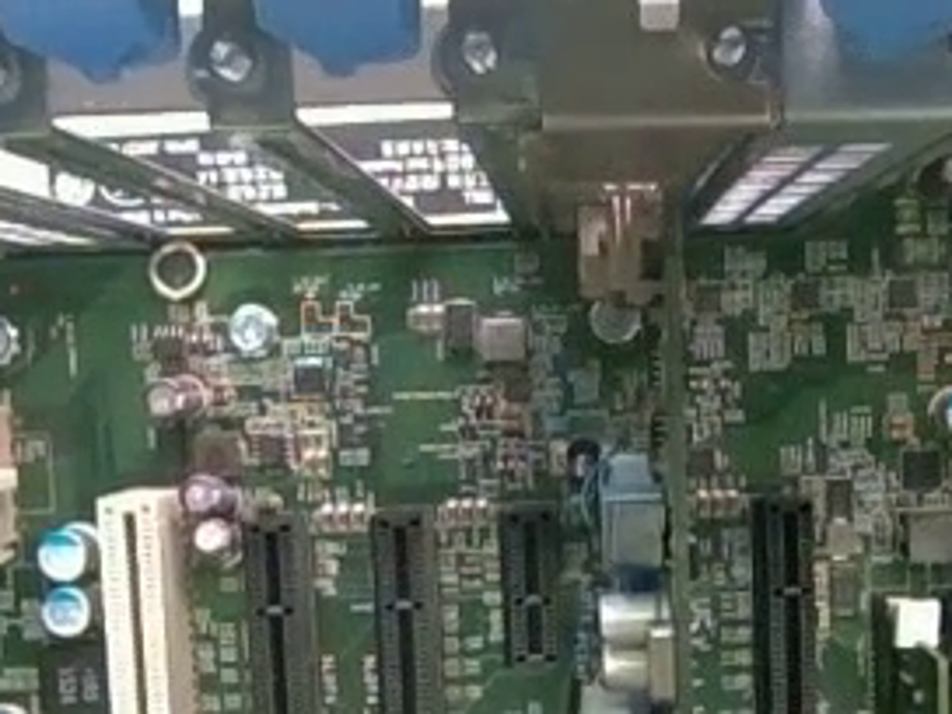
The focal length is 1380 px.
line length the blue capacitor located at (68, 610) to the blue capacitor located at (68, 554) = 0.9cm
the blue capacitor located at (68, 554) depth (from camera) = 21.7cm
